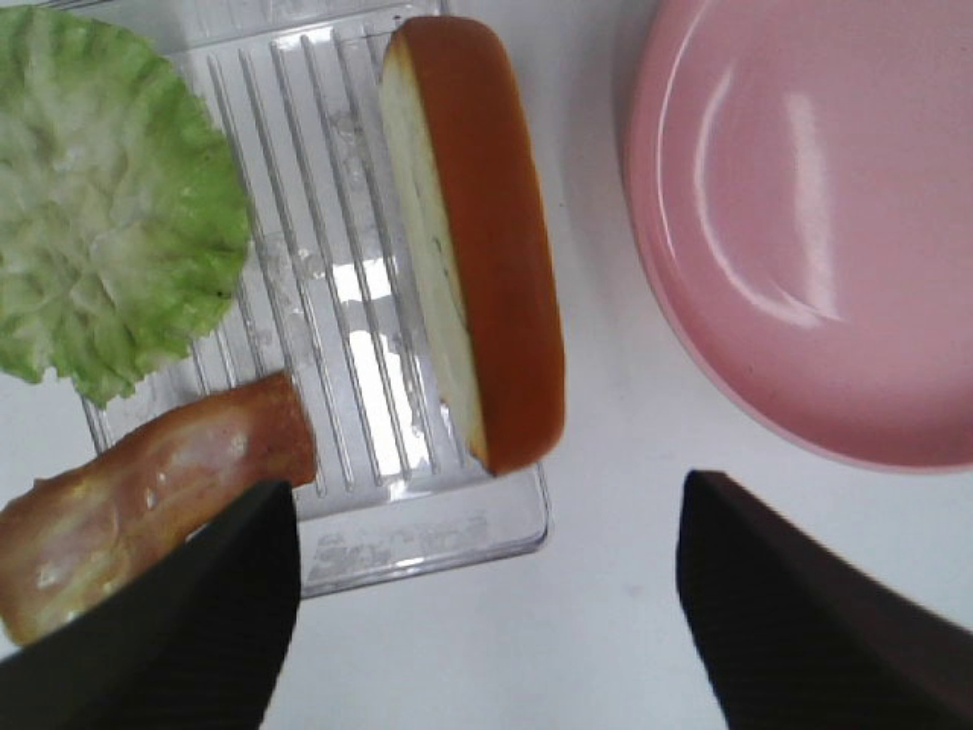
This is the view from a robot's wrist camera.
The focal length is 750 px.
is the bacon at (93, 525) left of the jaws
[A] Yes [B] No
A

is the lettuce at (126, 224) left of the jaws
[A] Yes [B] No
A

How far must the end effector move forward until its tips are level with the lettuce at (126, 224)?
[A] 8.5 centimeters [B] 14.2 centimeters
B

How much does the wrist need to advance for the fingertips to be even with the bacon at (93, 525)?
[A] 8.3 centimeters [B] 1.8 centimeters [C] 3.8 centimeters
A

